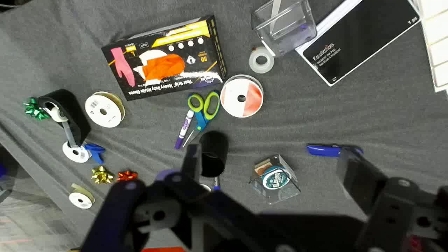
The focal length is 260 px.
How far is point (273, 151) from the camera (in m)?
0.703
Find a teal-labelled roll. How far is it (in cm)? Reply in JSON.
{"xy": [276, 179], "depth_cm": 69.0}
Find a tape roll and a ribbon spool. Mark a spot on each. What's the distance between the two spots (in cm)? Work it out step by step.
Tape roll: at (261, 68), depth ≈ 57.3 cm
Ribbon spool: at (241, 89), depth ≈ 59.2 cm
Offset across the image ≈ 6.0 cm
Depth offset = 59.2 − 57.3 = 1.9 cm
Straight-line distance = √(offset across the image² + depth offset²) = √(6.0² + 1.9²) = 6.3 cm
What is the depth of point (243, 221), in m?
0.082
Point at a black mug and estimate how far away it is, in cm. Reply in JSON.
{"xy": [214, 148], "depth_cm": 62.7}
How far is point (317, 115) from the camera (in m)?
0.627
